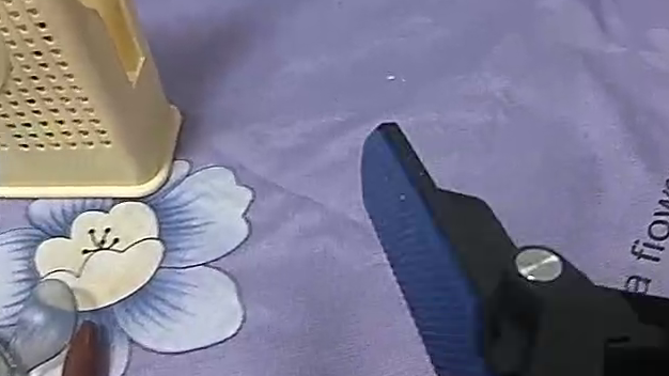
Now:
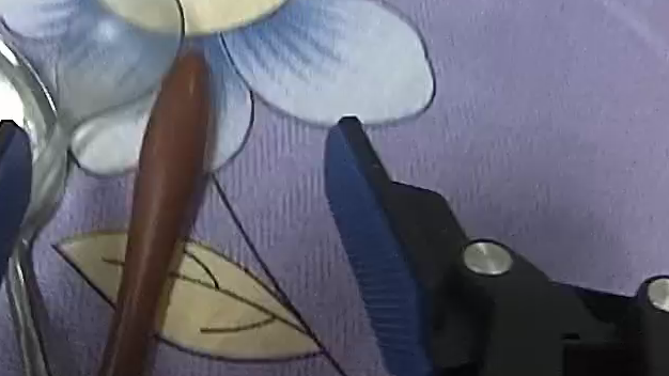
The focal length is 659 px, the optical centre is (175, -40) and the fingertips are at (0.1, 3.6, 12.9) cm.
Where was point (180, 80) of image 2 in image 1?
[80, 338]
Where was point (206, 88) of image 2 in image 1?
[98, 340]
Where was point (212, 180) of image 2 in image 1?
out of view
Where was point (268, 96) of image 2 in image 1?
[139, 340]
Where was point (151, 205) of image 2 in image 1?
out of view
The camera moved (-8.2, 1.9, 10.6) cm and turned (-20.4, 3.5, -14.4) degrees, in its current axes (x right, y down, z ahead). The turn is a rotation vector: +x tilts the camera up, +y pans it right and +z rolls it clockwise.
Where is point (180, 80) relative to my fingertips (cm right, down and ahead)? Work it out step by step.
Match in image 1: (80, 338)
Lens distortion: too large to triangulate
Depth by eye: about 16.2 cm
Right of the camera = (x - centre x) * depth / focal length = (180 - 175) * 16.2 / 659 = 0.1 cm
Down from the camera = (y - centre y) * depth / focal length = (80 - (-40)) * 16.2 / 659 = 2.9 cm
Offset = (right, down, depth) - fingertips = (0.1, 2.9, 16.2) - (0.1, 3.6, 12.9) = (0.0, -0.7, 3.3) cm
Between the fingers? no
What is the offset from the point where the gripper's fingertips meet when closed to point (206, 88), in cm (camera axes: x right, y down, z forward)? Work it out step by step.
Match in image 1: (98, 340)
Lens distortion: too large to triangulate
Depth by eye: about 16.2 cm
Right of the camera = (x - centre x) * depth / focal length = (206 - 175) * 16.2 / 659 = 0.8 cm
Down from the camera = (y - centre y) * depth / focal length = (88 - (-40)) * 16.2 / 659 = 3.1 cm
Offset = (right, down, depth) - fingertips = (0.8, 3.1, 16.2) - (0.1, 3.6, 12.9) = (0.7, -0.5, 3.3) cm
Between the fingers? no
